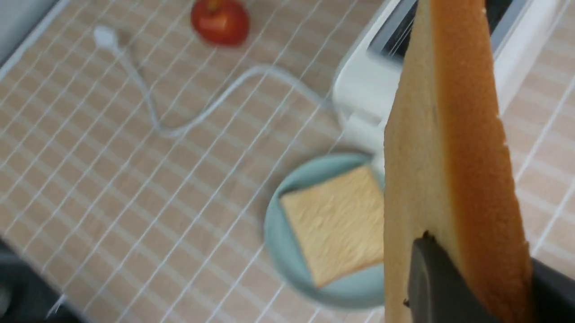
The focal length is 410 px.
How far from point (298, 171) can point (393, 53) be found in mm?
209

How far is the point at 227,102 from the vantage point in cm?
59.3

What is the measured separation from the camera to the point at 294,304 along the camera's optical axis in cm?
47.1

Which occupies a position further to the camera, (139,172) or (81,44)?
(81,44)

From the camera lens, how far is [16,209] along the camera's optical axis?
0.632m

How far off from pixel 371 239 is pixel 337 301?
0.290 ft

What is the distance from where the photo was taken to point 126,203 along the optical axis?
22.75 inches

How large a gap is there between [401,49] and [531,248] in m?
0.253

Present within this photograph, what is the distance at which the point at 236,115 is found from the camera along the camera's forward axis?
22.90 inches

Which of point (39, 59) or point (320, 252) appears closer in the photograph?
point (320, 252)

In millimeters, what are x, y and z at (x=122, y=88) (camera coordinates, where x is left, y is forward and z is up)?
(275, 649, 128)

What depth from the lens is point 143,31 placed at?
675 mm

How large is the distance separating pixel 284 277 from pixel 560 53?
0.424 meters

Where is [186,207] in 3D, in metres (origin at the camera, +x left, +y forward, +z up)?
(0.150, 0.556, -0.053)

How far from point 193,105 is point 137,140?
0.098 m

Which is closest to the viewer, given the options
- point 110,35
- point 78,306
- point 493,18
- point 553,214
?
point 493,18

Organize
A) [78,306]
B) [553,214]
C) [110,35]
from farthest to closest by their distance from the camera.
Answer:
1. [110,35]
2. [78,306]
3. [553,214]

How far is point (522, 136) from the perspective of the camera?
1.533 feet

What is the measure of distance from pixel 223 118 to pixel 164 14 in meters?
0.231

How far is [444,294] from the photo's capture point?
0.271 ft

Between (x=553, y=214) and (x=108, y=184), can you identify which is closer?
(x=553, y=214)

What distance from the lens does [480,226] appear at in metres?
0.088

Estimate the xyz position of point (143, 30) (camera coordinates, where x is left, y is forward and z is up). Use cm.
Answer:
(25.3, 67.6, 22.9)
